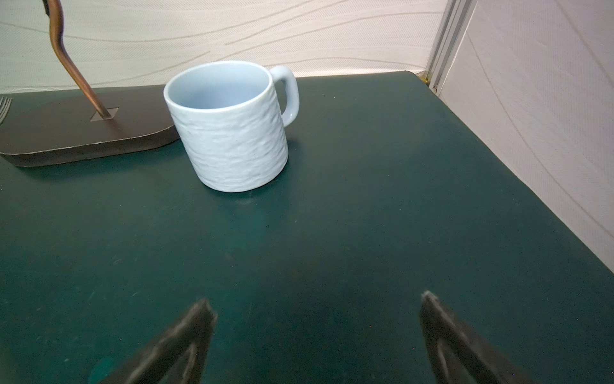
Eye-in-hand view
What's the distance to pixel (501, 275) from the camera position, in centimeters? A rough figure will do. 18 centimetres.
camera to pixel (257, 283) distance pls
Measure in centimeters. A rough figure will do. 17 centimetres.
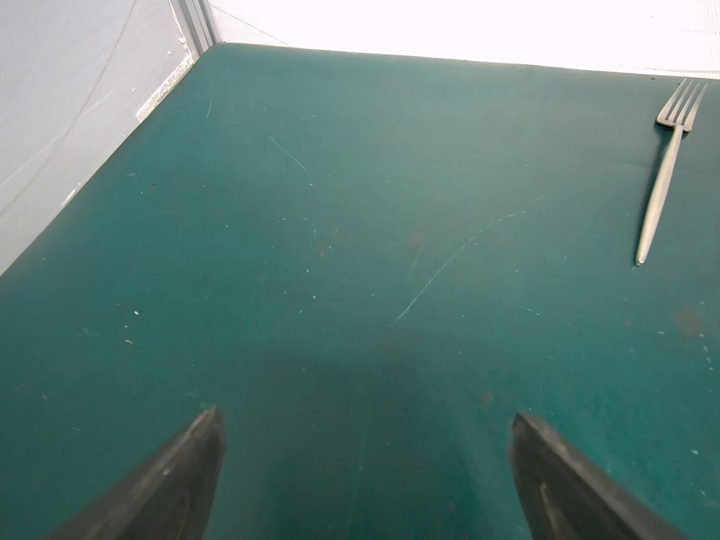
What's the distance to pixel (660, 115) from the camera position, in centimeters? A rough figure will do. 27 centimetres.
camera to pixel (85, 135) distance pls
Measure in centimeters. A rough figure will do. 29 centimetres.
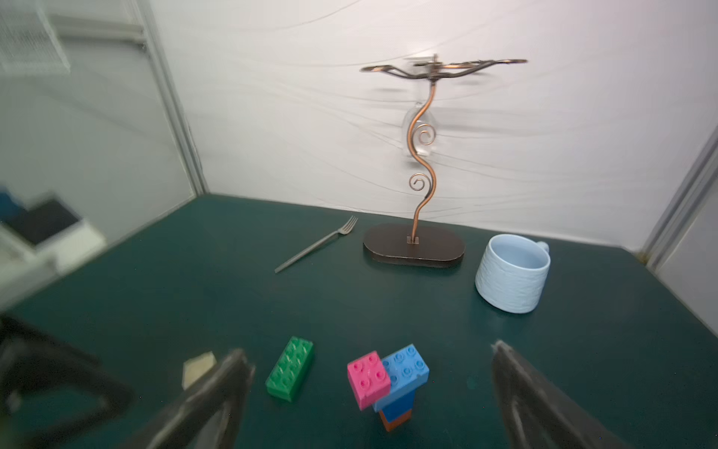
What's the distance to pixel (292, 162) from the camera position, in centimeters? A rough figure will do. 68 centimetres.
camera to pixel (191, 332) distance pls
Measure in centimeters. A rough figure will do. 38 centimetres.
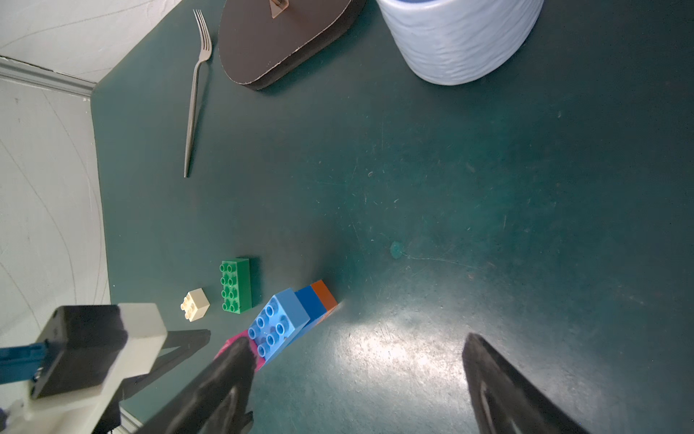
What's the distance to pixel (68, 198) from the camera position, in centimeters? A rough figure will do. 58 centimetres.
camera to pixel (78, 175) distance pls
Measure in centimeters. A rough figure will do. 60 centimetres.
